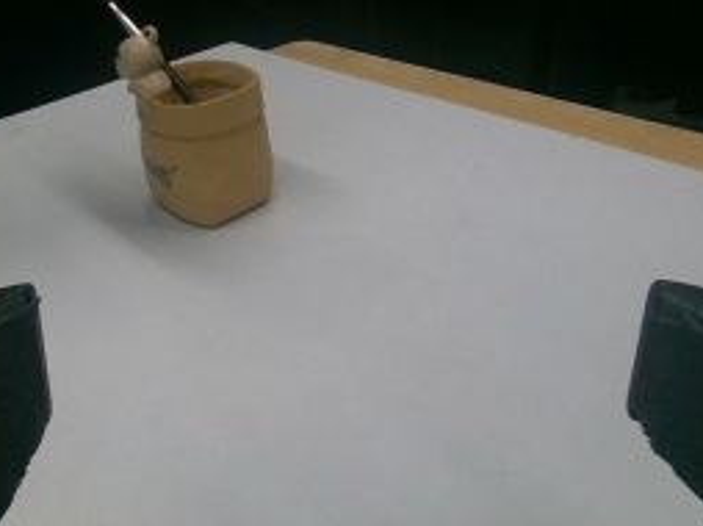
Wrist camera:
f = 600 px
Along its longest axis, how long is the cup at (206, 137)? Roughly is fine.
=> My estimate is 11 cm.
Quick check: the cup at (206, 137) wider than 3.4 cm? Write 1 for yes and 0 for no.
=> 1
Judging from the image, how far is the thin brush at (181, 87) from the cup at (206, 137)? Roughly is fine.
=> Around 5 cm, point to point.
Estimate the distance from the camera to the thin brush at (181, 87). Roughly is fine.
=> Depth: 36 cm.
